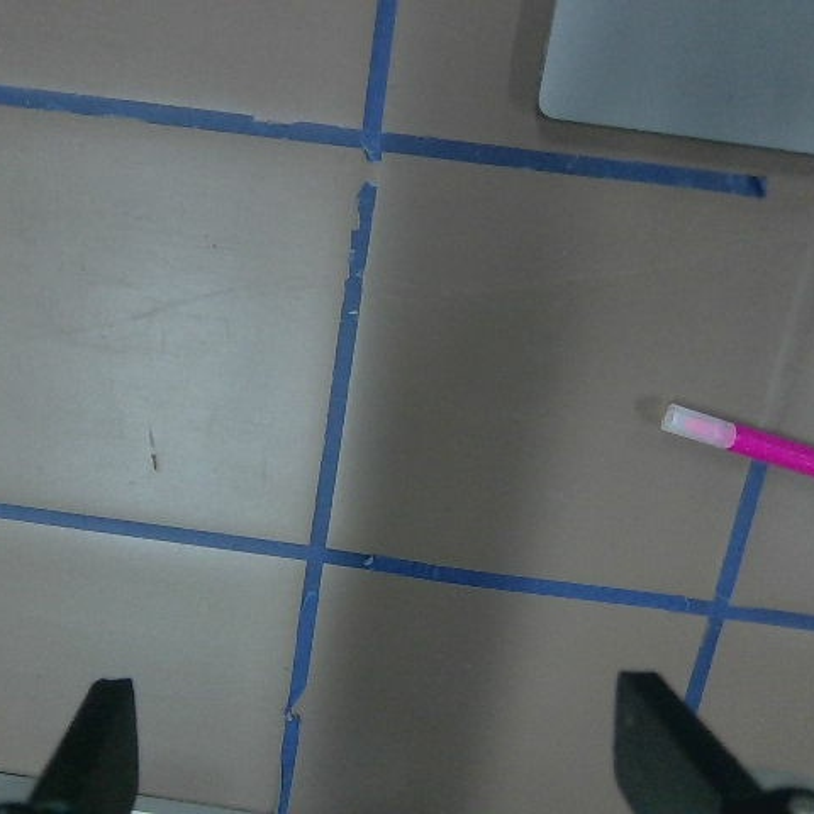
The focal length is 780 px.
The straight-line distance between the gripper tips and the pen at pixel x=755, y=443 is 354 mm.
